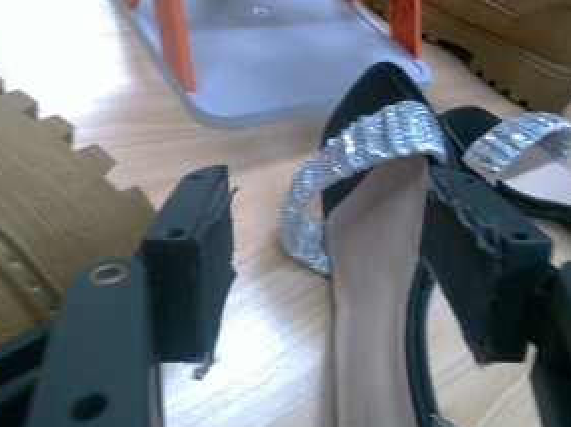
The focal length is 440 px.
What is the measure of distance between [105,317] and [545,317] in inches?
2.92

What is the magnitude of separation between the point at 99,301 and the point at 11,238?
0.069 m

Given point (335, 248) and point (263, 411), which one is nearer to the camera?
point (263, 411)

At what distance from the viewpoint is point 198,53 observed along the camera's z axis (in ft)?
1.088

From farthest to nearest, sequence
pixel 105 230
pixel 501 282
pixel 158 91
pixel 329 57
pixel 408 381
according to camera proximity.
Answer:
1. pixel 329 57
2. pixel 158 91
3. pixel 408 381
4. pixel 105 230
5. pixel 501 282

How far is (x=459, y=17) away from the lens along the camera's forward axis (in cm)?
43.7

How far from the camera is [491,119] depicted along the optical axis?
35.3 cm

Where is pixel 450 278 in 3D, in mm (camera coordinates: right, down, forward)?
(37, 15, 96)

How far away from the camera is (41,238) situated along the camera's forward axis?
12.5 centimetres

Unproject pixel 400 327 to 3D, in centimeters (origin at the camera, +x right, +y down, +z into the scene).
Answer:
(4.8, 4.7, 18.1)

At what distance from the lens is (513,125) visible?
1.046 feet

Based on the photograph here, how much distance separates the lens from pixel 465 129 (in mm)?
340

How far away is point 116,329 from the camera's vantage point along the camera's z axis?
0.064m

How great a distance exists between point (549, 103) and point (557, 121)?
11.1 centimetres

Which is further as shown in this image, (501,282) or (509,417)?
(509,417)

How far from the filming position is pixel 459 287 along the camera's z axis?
93mm

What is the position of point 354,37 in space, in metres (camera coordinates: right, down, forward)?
(0.066, -0.171, 0.418)

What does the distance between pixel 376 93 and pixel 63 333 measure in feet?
0.647

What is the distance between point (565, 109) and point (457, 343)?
0.360m

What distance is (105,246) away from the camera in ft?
0.434

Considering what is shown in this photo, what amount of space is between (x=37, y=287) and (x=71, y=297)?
0.062m

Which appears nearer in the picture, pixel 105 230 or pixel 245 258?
pixel 105 230

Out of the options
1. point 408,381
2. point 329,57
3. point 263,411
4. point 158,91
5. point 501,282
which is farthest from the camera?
point 329,57
